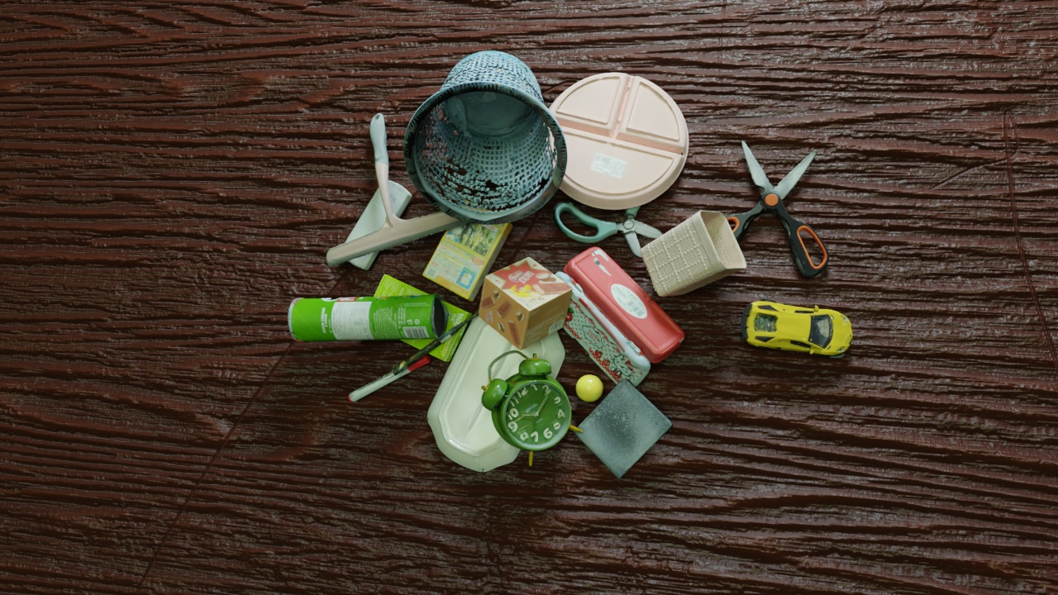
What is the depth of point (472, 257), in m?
1.18
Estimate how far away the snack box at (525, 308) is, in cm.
111.1
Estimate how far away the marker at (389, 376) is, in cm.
119.7
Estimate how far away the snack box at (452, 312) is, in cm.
119.8
